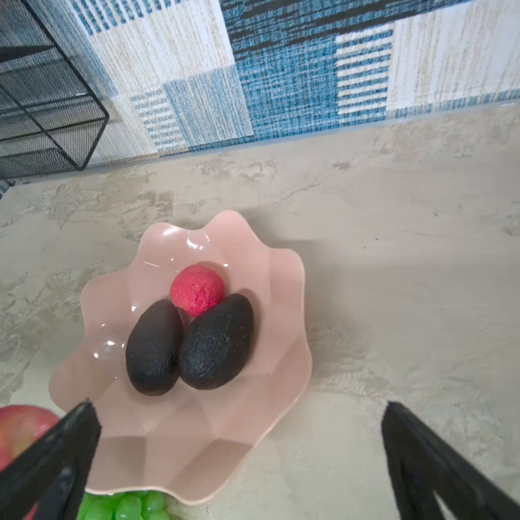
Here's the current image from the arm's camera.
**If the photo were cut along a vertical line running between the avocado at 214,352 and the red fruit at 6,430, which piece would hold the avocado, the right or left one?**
right

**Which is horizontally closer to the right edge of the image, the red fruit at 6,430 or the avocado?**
the avocado

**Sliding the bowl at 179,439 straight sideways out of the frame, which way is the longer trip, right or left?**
right

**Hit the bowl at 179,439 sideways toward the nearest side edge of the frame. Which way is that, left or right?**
left

